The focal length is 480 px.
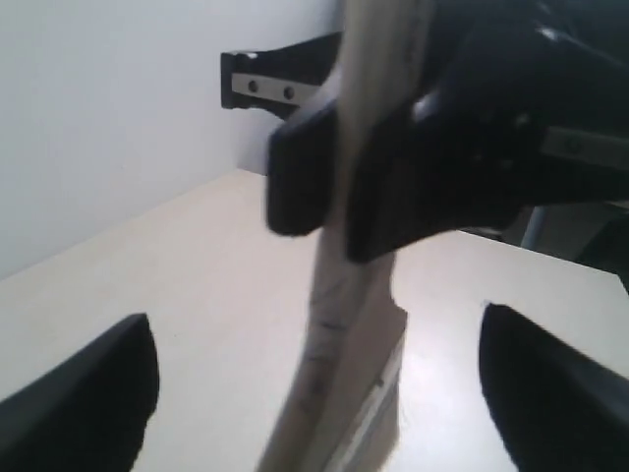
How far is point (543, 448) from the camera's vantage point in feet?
0.297

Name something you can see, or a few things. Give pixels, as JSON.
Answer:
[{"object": "brush", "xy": [344, 374]}]

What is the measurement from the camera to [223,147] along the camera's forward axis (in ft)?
2.862

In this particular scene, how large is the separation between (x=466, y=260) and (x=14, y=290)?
0.605m

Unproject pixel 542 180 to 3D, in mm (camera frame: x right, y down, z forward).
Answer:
(54, -8, 114)

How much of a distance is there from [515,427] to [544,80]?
7.4cm

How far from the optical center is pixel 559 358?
0.088 metres

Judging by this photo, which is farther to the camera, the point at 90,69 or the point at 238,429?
the point at 90,69

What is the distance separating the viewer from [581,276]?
0.788 m

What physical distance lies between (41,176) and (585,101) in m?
0.527

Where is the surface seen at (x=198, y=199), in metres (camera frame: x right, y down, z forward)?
(-0.189, -0.025, 0.796)

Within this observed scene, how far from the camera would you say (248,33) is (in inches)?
31.96

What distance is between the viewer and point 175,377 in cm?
41.8

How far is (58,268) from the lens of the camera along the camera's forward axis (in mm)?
538

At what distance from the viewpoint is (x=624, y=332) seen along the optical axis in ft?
2.092

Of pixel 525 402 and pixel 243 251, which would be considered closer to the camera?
pixel 525 402

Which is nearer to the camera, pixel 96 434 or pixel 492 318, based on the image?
pixel 96 434

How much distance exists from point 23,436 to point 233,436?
13.16 inches
